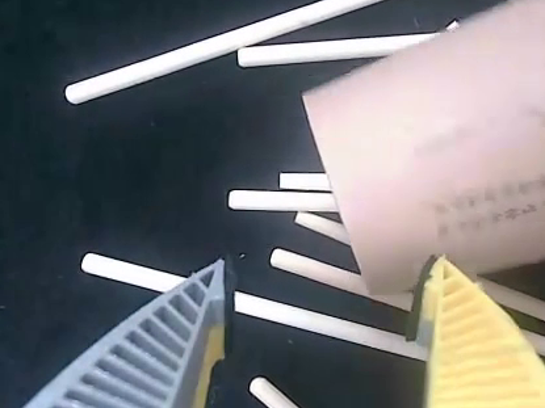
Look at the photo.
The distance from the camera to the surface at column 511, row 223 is 13 centimetres.
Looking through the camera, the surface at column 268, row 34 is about 19 centimetres away.
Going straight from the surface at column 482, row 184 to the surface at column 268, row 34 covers 9 centimetres.
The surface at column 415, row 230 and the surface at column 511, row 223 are 2 centimetres apart.
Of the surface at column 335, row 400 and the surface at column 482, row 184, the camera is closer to the surface at column 482, row 184.
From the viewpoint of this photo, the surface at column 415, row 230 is 14 centimetres away.
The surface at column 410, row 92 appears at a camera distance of 13 centimetres.
